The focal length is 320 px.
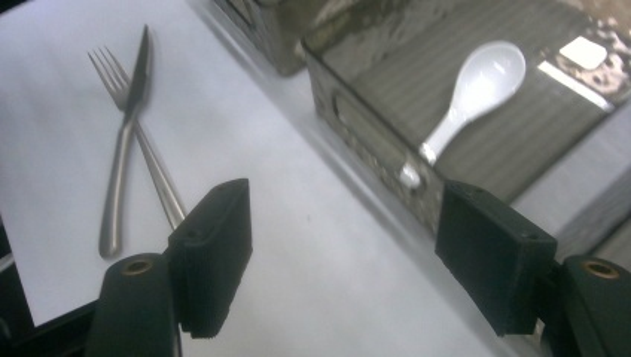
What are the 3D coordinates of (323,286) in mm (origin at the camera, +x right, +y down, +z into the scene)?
(6, 73, 219)

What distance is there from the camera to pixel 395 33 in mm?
265

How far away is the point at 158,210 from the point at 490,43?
31.0 cm

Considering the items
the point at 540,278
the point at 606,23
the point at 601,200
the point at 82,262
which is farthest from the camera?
the point at 606,23

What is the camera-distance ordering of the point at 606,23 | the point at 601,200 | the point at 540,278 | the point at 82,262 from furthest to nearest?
the point at 606,23 → the point at 82,262 → the point at 601,200 → the point at 540,278

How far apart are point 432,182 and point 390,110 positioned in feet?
0.36

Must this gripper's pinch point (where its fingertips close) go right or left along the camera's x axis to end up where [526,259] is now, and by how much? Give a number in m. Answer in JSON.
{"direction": "right", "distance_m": 0.035}

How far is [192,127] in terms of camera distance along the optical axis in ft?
0.91

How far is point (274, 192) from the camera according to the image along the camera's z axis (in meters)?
0.25

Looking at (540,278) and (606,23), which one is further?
(606,23)

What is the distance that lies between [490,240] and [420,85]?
21.9cm

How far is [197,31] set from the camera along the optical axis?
0.32m

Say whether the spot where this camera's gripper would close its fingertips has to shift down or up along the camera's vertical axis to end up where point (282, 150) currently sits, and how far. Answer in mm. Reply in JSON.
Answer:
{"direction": "up", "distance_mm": 29}

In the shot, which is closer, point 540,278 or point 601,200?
point 540,278

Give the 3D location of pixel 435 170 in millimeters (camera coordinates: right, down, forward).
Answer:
(60, -4, 160)

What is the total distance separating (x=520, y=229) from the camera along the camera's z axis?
0.07 metres

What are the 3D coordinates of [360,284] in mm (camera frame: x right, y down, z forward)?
(31, 71, 217)

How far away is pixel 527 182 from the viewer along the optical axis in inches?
9.06

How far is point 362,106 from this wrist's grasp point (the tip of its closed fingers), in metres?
0.09

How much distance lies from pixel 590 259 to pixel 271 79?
0.27m

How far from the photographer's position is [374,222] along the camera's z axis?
232mm

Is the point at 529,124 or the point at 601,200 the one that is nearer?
the point at 601,200

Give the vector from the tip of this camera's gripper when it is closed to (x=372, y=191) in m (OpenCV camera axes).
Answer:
(0.034, 0.003, 0.128)

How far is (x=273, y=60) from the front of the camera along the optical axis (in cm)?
27.9

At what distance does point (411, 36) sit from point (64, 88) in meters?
0.33

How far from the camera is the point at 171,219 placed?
24.7 centimetres

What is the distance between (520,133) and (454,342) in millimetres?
159
